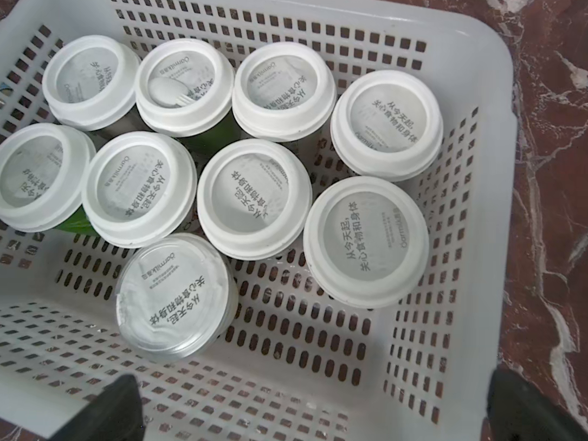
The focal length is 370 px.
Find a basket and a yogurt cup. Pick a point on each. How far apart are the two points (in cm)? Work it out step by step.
Basket: at (328, 409), depth: about 22.7 cm
Yogurt cup: at (363, 226), depth: about 22.0 cm
Gap in the image plane: about 10.9 cm
Depth gap = 22.7 - 22.0 = 0.7 cm
Total distance = sqrt(gap in the image plane^2 + depth gap^2) = sqrt(10.9^2 + 0.7^2) = 10.9 cm
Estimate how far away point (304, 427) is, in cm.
19.7
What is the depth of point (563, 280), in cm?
26.9
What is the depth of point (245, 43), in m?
0.29
